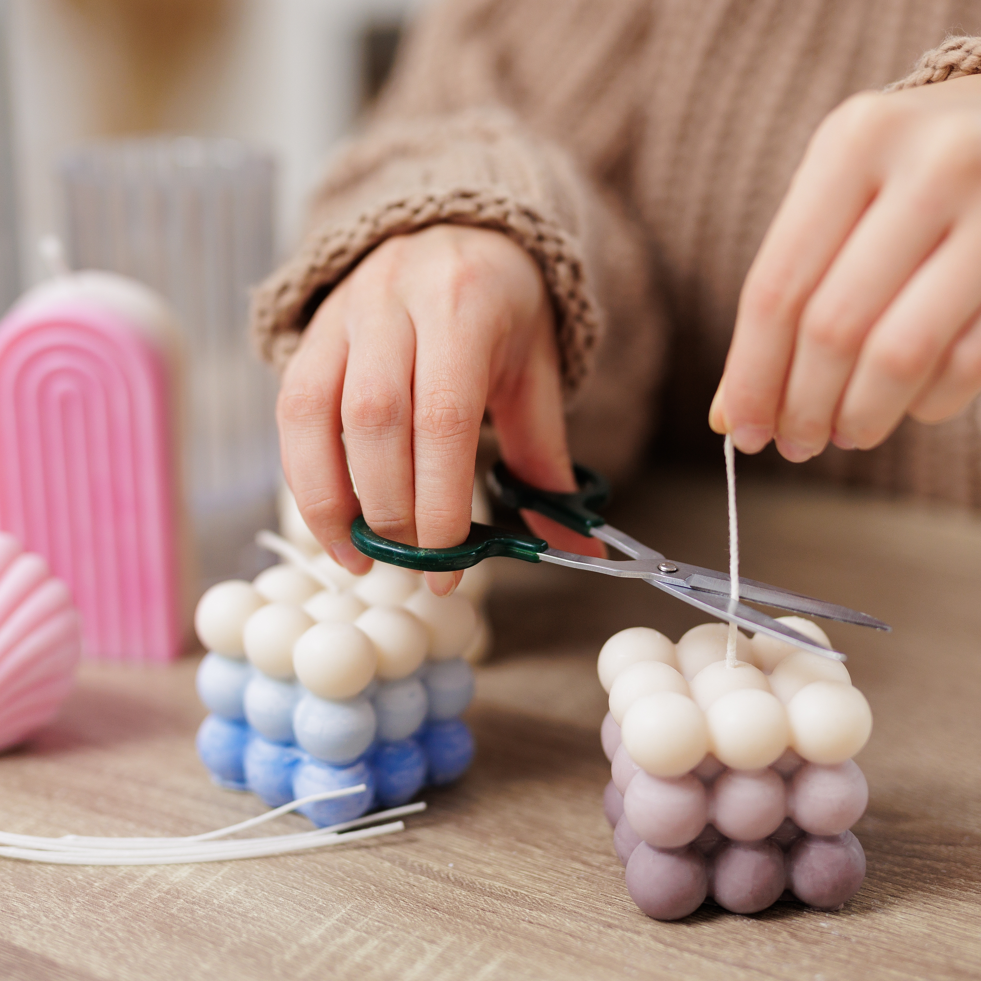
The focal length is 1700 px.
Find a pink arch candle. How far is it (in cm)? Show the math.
Location: (90, 455)
Edges: (57, 278), (128, 658)
Span in pixels = sqrt((128 - 57)**2 + (658 - 278)**2) = 387 px
Physical span ~ 12.0 cm
Depth = focal length * physical span / span in pixels = 1700 * 12.0 / 387 = 52.7 cm
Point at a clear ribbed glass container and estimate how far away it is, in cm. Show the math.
Location: (207, 292)
Edges: (154, 141), (256, 569)
Span in pixels = sqrt((256 - 154)**2 + (569 - 141)**2) = 440 px
Physical span ~ 16.8 cm
Depth = focal length * physical span / span in pixels = 1700 * 16.8 / 440 = 64.9 cm
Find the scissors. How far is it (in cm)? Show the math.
Location: (632, 568)
Edges: (354, 519), (884, 625)
Span in pixels = sqrt((884 - 354)**2 + (625 - 519)**2) = 540 px
Physical span ~ 13.7 cm
Depth = focal length * physical span / span in pixels = 1700 * 13.7 / 540 = 43.1 cm
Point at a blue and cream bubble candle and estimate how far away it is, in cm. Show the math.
Location: (337, 684)
Edges: (198, 681), (469, 690)
Span in pixels = sqrt((469 - 198)**2 + (690 - 681)**2) = 271 px
Physical span ~ 7.1 cm
Depth = focal length * physical span / span in pixels = 1700 * 7.1 / 271 = 44.5 cm
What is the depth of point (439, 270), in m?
0.45
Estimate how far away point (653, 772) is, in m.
0.39
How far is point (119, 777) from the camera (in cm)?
46.2
